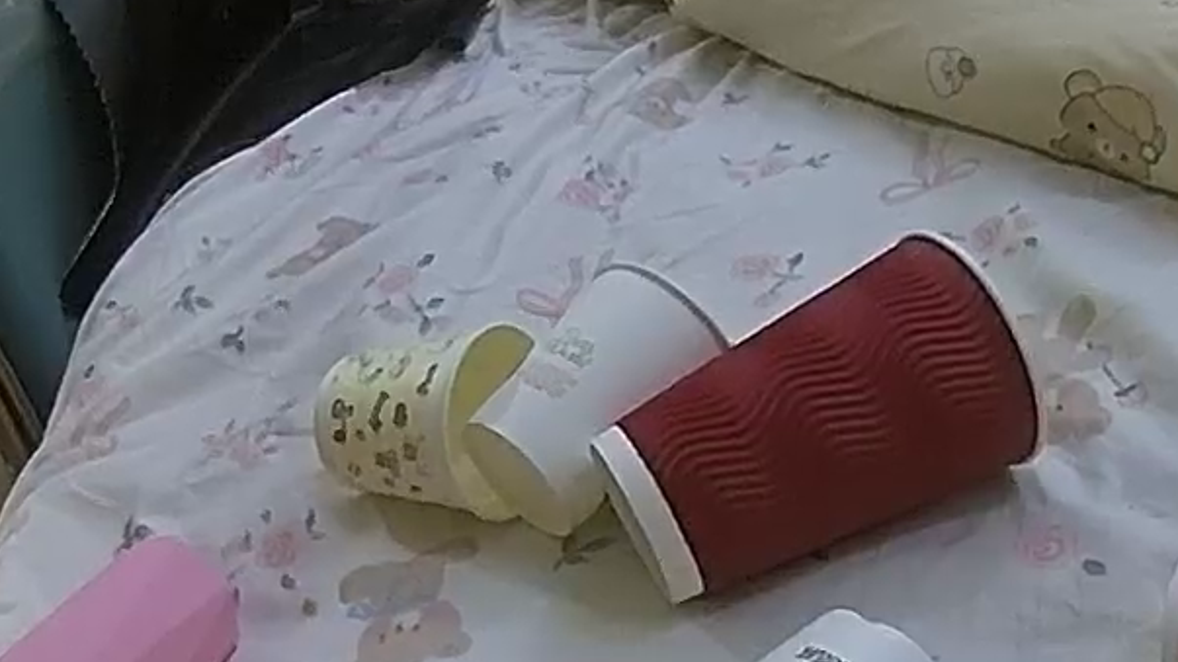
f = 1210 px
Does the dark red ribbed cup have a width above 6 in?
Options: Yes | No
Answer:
No
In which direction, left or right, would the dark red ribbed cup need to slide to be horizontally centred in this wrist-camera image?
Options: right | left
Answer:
left
